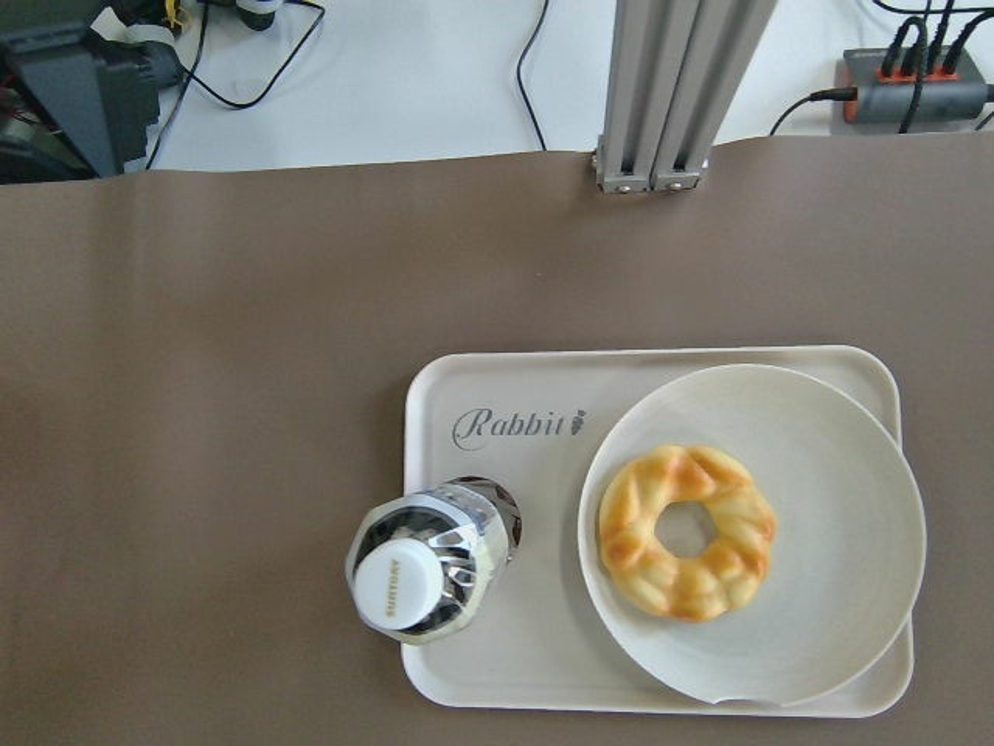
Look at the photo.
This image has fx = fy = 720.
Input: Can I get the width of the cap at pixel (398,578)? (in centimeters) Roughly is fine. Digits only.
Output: 4
